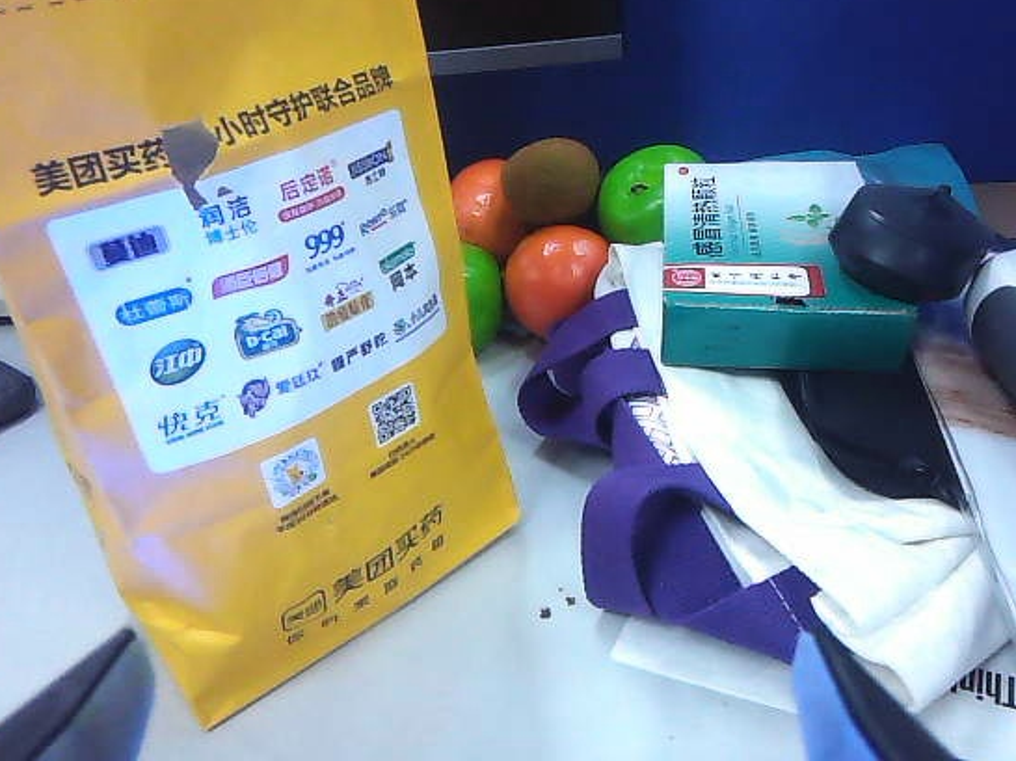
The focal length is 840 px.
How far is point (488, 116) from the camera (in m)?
0.718
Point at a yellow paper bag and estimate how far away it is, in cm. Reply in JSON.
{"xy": [227, 280], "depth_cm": 25.0}
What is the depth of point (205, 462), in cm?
26.4
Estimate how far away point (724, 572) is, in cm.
31.1
